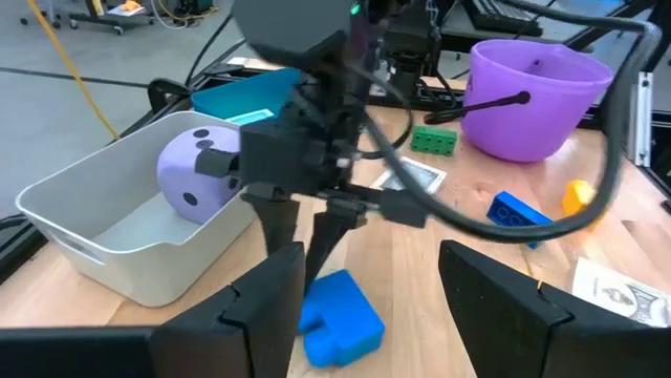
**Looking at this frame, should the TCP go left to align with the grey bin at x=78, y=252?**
Yes

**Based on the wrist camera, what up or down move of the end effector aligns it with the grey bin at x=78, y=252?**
84 millimeters down

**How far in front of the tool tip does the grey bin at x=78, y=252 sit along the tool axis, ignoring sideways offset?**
143 millimeters

